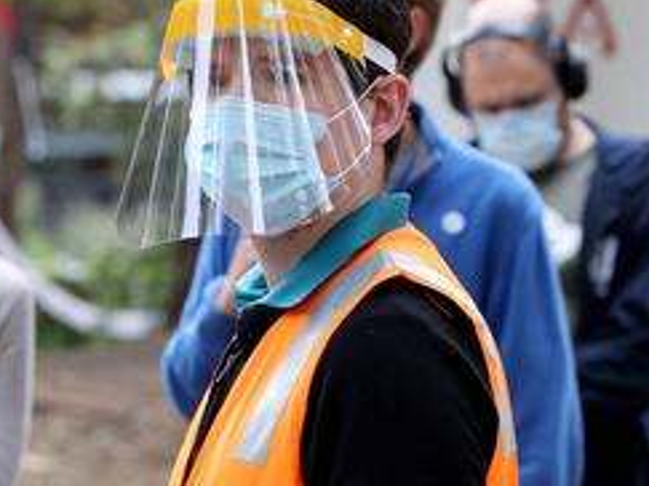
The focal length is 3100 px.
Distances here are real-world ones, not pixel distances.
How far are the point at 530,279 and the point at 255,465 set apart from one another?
1982 millimetres

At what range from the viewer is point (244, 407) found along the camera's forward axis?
3.32 metres

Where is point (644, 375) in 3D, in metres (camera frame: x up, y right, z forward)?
(-0.26, 0.63, 6.11)

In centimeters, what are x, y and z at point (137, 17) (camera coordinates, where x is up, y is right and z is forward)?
(287, -237, 3960)

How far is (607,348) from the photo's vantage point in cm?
612

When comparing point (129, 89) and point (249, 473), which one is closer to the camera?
point (249, 473)

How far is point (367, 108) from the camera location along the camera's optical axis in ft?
11.3

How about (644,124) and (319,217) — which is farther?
(644,124)

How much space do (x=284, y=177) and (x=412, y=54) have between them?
5.35ft

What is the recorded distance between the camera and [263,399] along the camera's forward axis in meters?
3.28

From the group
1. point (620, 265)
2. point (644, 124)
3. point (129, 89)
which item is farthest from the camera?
point (129, 89)

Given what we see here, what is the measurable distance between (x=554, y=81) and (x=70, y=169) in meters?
44.4

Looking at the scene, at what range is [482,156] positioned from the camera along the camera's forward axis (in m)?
5.26

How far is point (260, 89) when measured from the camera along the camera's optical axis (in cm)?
337

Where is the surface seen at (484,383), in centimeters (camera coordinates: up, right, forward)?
(-15, 17, 326)

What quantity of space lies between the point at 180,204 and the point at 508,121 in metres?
2.68

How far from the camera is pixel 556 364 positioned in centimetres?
523

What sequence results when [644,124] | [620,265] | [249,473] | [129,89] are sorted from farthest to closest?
[129,89], [644,124], [620,265], [249,473]

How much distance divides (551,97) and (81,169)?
147ft

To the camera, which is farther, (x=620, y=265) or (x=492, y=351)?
(x=620, y=265)

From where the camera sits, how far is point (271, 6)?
3.36 meters

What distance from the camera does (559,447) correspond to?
521cm

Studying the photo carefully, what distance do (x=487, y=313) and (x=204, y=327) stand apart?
472 mm
